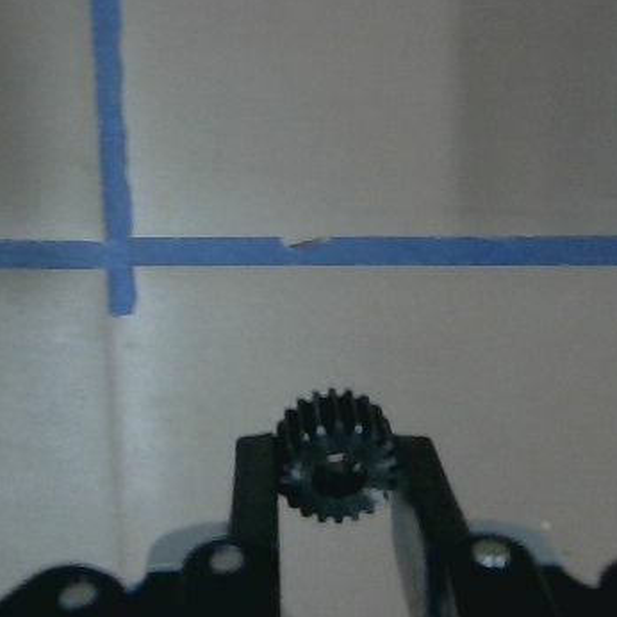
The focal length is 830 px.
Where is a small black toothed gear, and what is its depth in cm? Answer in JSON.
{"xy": [334, 439], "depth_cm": 15.3}
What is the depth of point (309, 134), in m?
0.271
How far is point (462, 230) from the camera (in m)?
0.274
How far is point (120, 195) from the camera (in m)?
0.278
